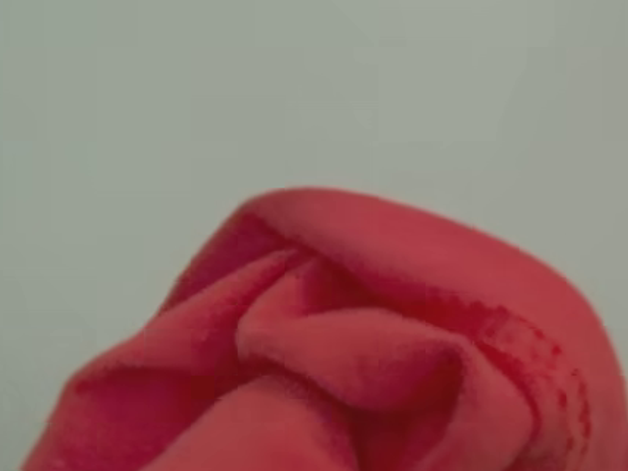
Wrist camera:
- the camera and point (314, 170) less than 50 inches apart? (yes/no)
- yes
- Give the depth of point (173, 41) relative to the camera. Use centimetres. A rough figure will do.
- Point (173, 41) sits about 50 centimetres away.
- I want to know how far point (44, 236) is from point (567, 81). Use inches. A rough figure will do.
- It's about 16 inches.
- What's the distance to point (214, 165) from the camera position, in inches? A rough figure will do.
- It's 21 inches away.
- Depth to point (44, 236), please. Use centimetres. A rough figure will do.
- Estimated at 50 centimetres.
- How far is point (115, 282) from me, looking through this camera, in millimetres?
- 518 millimetres.
